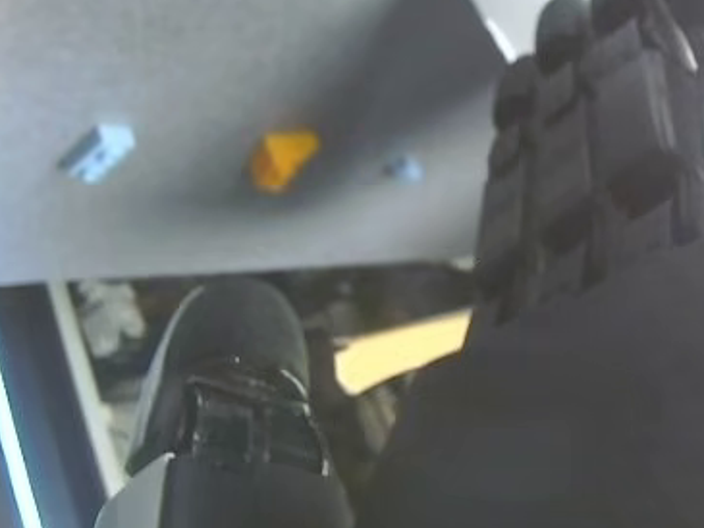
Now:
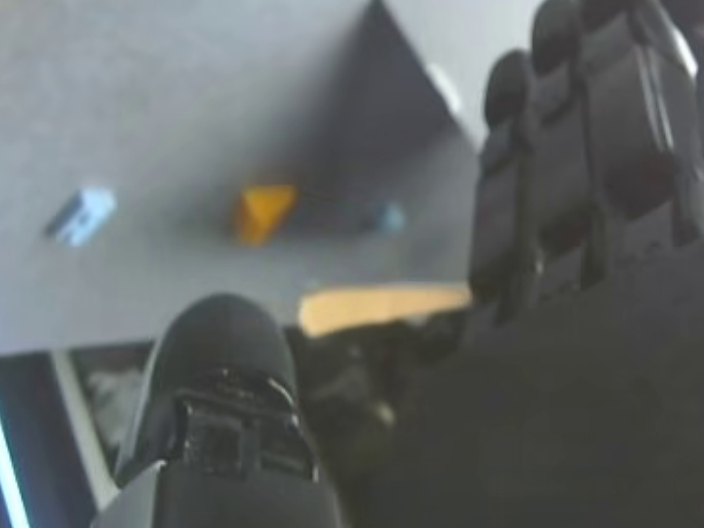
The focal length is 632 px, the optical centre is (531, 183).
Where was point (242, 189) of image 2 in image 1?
[264, 134]
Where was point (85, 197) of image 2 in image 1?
[103, 133]
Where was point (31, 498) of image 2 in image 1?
[25, 425]
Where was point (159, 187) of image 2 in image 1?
[180, 127]
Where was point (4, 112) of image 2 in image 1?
[21, 36]
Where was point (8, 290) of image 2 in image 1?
[13, 222]
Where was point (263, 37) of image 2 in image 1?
out of view
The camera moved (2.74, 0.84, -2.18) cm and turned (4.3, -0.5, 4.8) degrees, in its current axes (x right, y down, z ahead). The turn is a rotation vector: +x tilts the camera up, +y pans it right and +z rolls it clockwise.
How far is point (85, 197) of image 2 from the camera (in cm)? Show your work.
Match in image 1: (103, 133)
Lens distortion: small
Corrected for the turn = (103, 133) rotated by (-4.3, 0.5, -4.8) degrees = (111, 216)
Shift in x = 111 - 85 = 26 px
Pixels from centre = 111 - 531 = -420 px
Depth = (focal length * move right - pixels from centre * move ahead) / shift = (632 * 2.74 - (-420) * (-2.18)) / 26 = (1731.68 - 915.6) / 26 = 816.08 / 26 = 31.4 cm
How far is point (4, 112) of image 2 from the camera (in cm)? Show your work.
Match in image 1: (21, 36)
Lens distortion: small
Corrected for the turn = (21, 36) rotated by (-4.3, 0.5, -4.8) degrees = (28, 128)
Shift in x = 28 - 4 = 24 px
Pixels from centre = 28 - 531 = -503 px
Depth = (focal length * move right - pixels from centre * move ahead) / shift = (632 * 2.74 - (-503) * (-2.18)) / 24 = (1731.68 - 1096.54) / 24 = 635.14 / 24 = 26.5 cm
